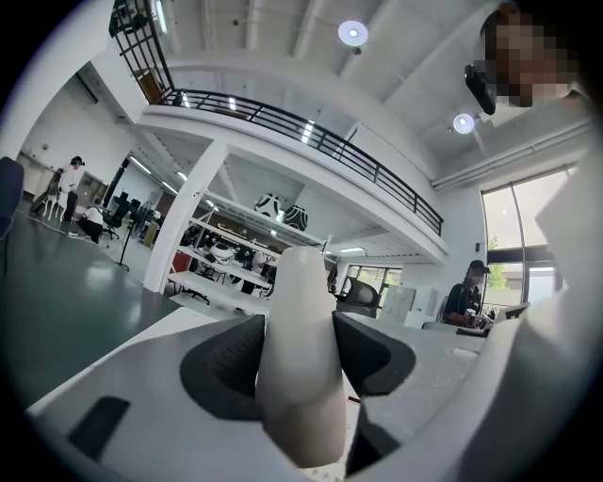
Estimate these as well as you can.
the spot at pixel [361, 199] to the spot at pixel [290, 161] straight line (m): 1.2
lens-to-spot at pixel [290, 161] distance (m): 1.9
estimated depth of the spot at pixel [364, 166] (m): 2.5
